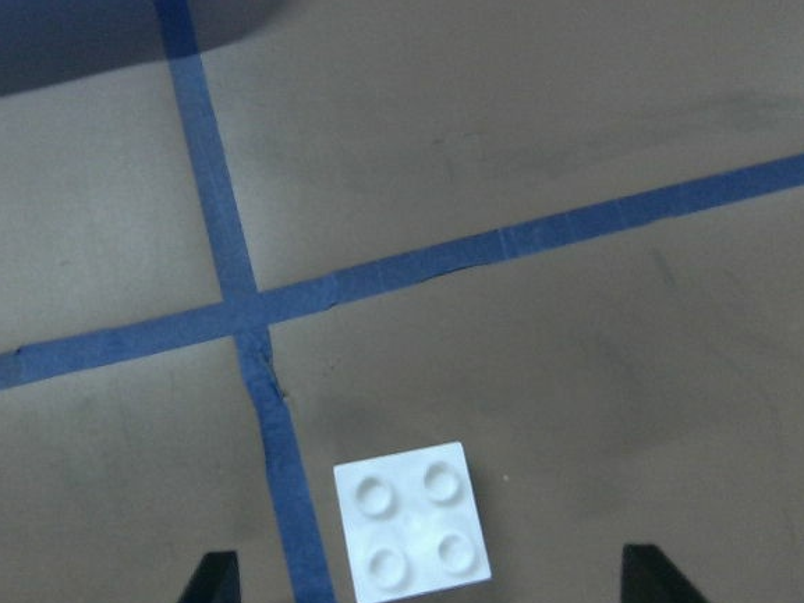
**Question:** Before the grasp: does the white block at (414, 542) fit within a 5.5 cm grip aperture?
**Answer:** yes

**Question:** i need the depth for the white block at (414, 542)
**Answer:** Looking through the camera, the white block at (414, 542) is about 15.1 cm away.

